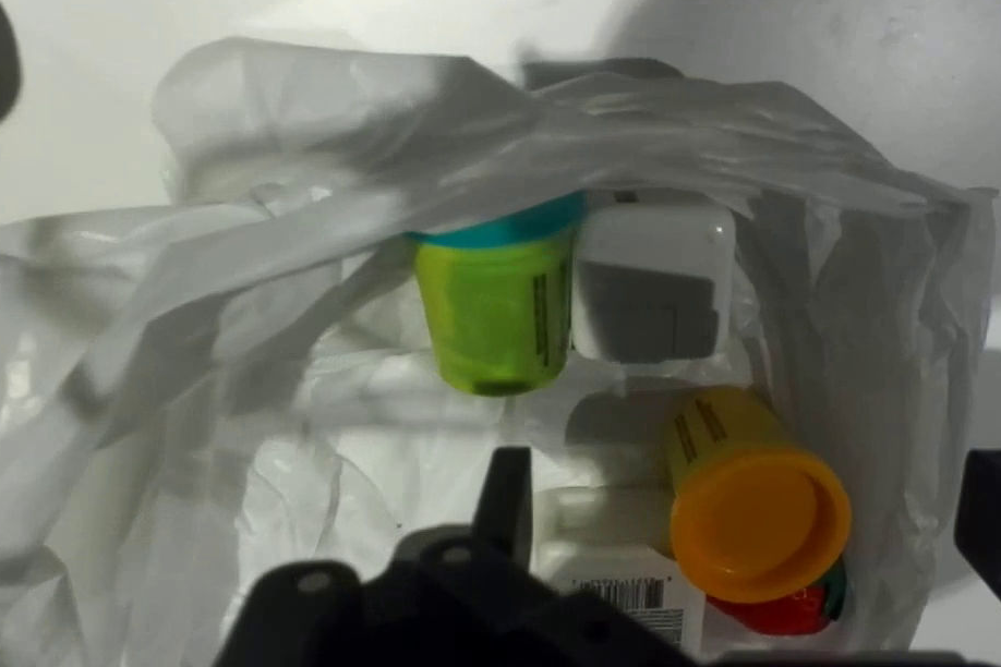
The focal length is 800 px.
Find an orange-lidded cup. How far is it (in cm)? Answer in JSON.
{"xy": [761, 507], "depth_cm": 22.0}
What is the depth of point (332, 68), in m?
0.167
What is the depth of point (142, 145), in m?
0.219
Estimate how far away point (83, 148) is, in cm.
21.8
